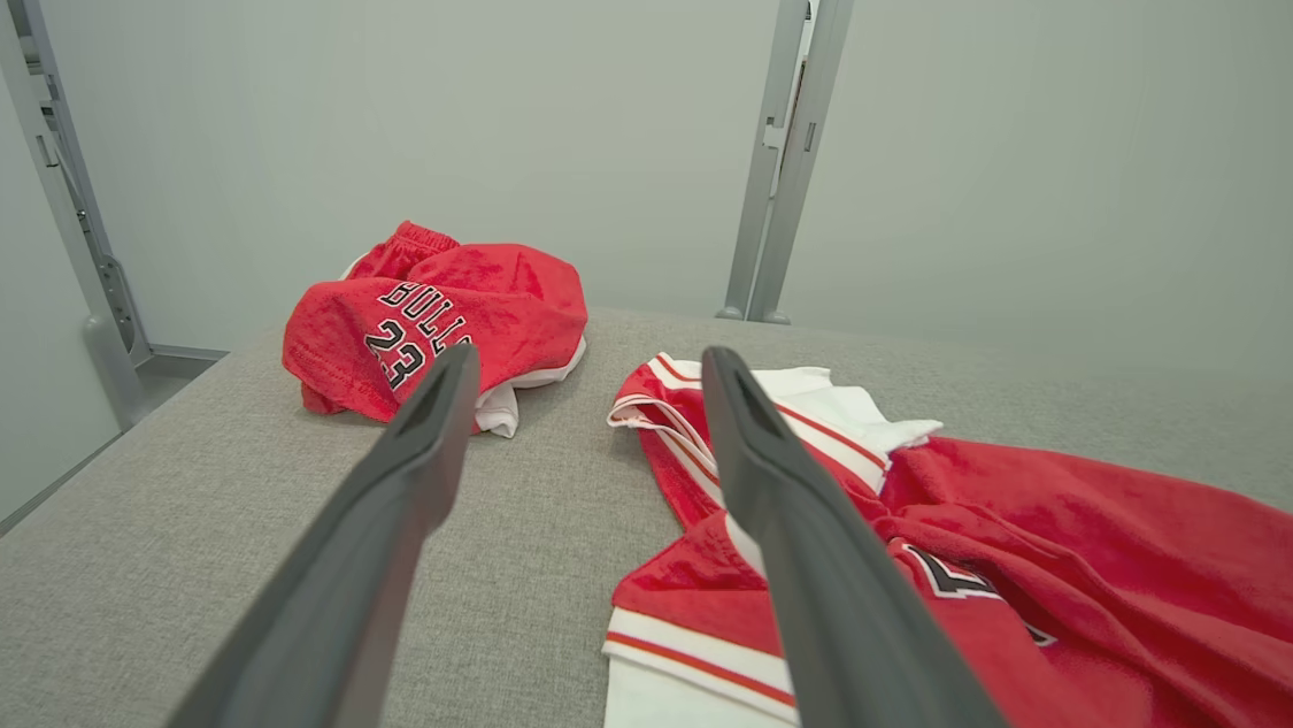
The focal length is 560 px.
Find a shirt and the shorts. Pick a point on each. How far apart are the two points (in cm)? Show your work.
Shirt: at (1045, 514), depth ~ 24.3 cm
Shorts: at (447, 306), depth ~ 32.6 cm
Gap across the image ~ 30.0 cm
Depth gap = 32.6 - 24.3 = 8.3 cm
Straight-line distance = sqrt(gap across the image**2 + depth gap**2) = sqrt(30.0**2 + 8.3**2) = 31.1 cm
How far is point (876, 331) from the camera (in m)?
0.798
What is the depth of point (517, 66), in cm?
69.9
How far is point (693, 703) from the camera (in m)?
0.200
